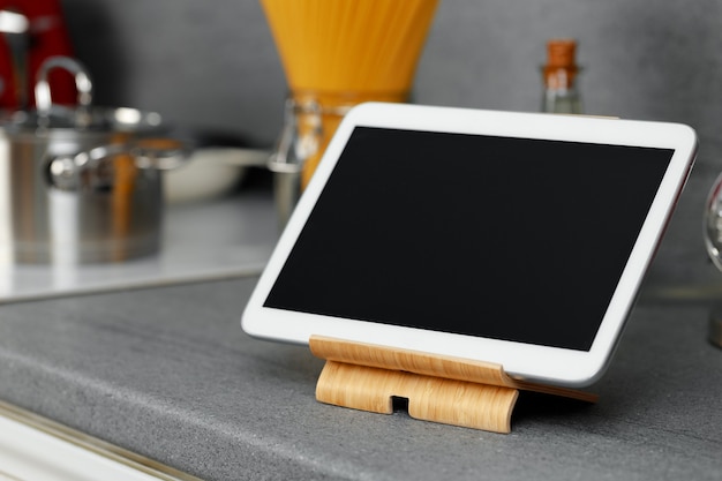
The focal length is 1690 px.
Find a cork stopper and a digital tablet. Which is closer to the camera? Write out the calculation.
Cork stopper: at (561, 64), depth ≈ 134.4 cm
Digital tablet: at (478, 235), depth ≈ 113.8 cm
Depths: 113.8 < 134.4
Closer: digital tablet
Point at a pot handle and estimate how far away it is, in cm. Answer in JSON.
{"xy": [99, 155], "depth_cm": 156.4}
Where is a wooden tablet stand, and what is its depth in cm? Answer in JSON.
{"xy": [422, 384], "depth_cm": 111.6}
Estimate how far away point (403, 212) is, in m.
1.171
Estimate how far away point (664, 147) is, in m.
1.122
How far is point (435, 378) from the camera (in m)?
1.118
